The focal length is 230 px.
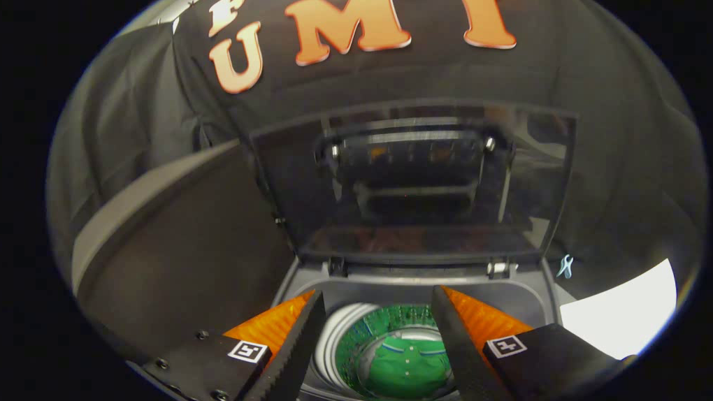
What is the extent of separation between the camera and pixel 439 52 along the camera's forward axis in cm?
52.5

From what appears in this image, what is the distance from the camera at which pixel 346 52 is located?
0.606m

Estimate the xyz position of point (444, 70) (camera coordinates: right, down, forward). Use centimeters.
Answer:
(25.7, -46.1, 55.9)

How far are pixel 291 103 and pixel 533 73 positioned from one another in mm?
873

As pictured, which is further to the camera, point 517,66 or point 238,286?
point 517,66

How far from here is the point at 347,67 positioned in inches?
25.27

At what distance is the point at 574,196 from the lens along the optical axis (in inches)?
23.92

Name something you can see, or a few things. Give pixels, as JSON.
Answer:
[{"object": "green garment", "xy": [409, 367]}, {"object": "lid", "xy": [412, 181]}, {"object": "washing machine", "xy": [525, 296]}, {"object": "round drum", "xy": [349, 334]}, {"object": "white sheet", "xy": [623, 313]}]

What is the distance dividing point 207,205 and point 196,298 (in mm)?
131

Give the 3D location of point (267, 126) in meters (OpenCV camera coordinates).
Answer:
(-0.387, -0.360, 0.886)

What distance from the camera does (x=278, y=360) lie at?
0.230 feet

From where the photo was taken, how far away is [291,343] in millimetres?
87

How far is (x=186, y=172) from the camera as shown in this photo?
20.6 centimetres

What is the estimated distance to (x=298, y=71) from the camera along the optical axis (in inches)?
27.22

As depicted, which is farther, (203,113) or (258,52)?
(203,113)

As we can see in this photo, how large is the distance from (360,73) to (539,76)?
1.987ft

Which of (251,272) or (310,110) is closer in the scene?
(251,272)

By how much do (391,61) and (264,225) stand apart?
65.0 cm
